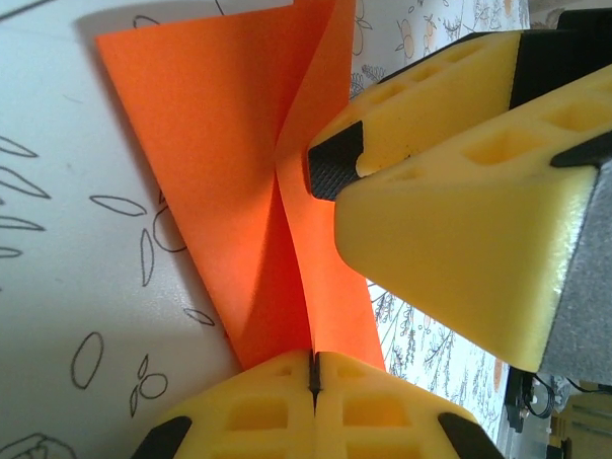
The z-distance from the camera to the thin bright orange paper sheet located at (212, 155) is 3 in.
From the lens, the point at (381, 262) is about 3 in away.
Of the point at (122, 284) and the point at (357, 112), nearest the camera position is the point at (122, 284).
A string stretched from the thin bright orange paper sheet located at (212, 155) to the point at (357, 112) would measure 2 in.
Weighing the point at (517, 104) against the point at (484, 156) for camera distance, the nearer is the point at (484, 156).
